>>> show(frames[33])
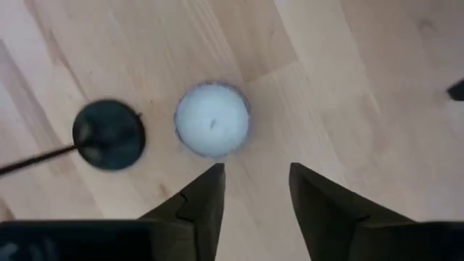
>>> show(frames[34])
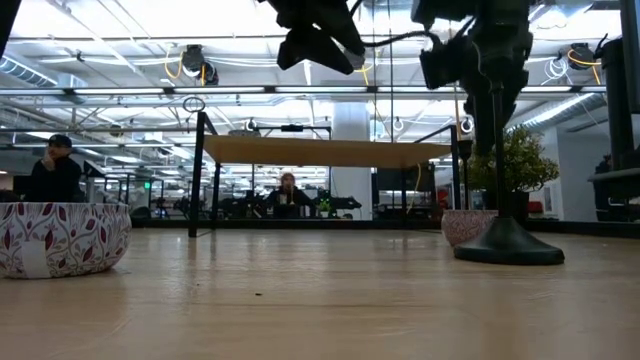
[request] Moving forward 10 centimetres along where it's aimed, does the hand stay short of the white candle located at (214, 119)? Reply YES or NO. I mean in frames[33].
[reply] NO
